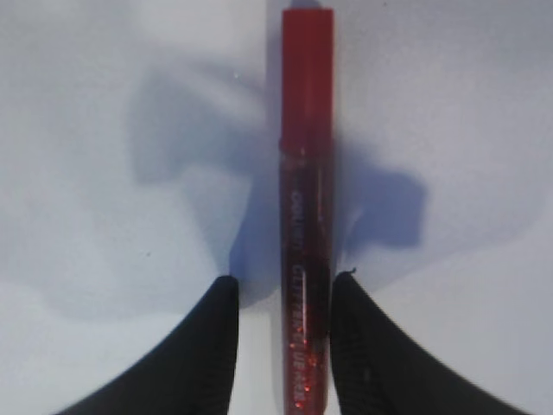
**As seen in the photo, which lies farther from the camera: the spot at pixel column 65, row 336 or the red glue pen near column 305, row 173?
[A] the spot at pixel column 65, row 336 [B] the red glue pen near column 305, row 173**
A

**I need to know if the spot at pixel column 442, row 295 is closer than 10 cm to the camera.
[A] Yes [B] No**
B

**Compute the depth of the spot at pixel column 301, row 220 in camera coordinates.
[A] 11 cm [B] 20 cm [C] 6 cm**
A

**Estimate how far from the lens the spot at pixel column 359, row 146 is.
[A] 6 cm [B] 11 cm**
B

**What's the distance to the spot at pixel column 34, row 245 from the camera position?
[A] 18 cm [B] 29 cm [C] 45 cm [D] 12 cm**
D

